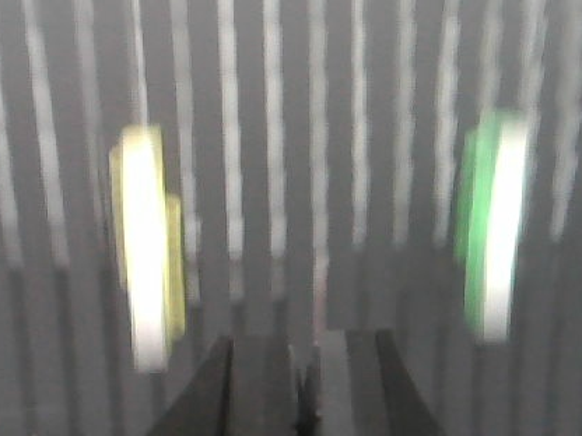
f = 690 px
Has the spot at (x=395, y=266) got more than 60 cm of space between it and the camera?
No.
Kindly provide the distance between the spot at (x=14, y=208) and the spot at (x=277, y=157). A rough figure will do.
Approx. 9 cm.
From this vantage point, how far off is the spot at (x=14, y=208)? A rough figure will do.
Approx. 24 cm.
depth of the spot at (x=160, y=322)
A rough figure will do.
Approx. 26 cm.
